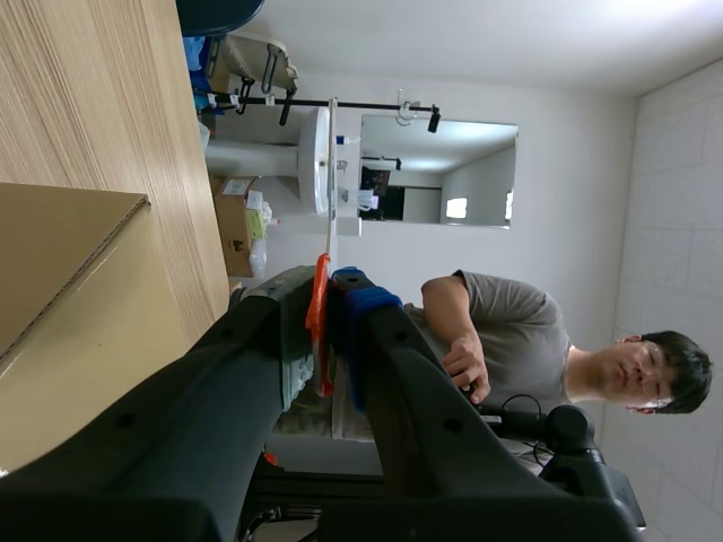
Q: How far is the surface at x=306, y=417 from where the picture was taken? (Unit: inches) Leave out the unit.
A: 38.8
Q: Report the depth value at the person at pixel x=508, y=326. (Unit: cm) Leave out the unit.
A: 102.0
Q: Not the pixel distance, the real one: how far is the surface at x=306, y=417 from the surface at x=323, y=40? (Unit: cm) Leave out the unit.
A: 152.5
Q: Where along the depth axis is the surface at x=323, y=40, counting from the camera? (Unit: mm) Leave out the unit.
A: 1816
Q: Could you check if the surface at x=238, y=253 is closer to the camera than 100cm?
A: nope
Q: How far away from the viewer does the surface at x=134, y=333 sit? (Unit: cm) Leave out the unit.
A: 16.0
